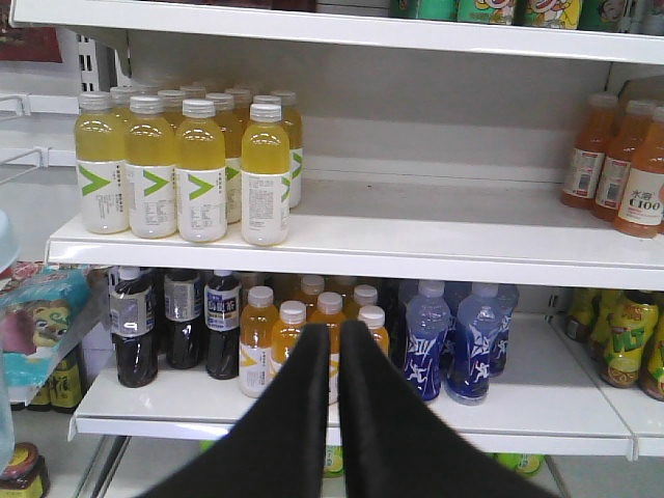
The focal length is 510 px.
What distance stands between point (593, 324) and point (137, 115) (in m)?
0.901

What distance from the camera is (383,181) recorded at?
3.285 ft

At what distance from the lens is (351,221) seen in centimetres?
81.1

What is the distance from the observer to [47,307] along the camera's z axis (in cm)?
89.3

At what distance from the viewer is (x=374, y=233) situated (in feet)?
2.523

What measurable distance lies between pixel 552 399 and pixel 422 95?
58.3 cm

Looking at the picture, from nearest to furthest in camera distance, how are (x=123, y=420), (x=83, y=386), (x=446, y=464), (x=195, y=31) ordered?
(x=446, y=464), (x=195, y=31), (x=123, y=420), (x=83, y=386)

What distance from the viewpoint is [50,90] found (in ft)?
3.051

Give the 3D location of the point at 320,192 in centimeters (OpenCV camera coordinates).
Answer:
(-1.7, -7.3, 92.9)

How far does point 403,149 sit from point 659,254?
1.479 feet

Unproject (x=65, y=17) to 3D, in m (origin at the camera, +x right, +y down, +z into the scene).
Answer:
(-0.289, -0.237, 0.571)

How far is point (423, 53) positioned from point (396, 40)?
343 millimetres

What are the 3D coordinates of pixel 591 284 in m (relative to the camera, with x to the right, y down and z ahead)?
(0.359, 0.071, 0.709)

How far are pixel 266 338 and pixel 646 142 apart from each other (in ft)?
2.136

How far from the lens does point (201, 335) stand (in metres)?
0.899

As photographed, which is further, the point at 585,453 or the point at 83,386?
the point at 83,386

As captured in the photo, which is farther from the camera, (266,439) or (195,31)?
(195,31)

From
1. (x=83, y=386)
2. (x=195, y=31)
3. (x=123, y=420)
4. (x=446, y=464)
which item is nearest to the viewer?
(x=446, y=464)

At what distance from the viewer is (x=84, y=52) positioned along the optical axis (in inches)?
35.96

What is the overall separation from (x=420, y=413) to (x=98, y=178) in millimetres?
673

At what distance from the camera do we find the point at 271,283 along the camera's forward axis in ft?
2.906

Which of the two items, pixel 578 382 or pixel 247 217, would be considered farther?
pixel 578 382

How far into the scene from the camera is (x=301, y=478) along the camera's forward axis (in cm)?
6.1
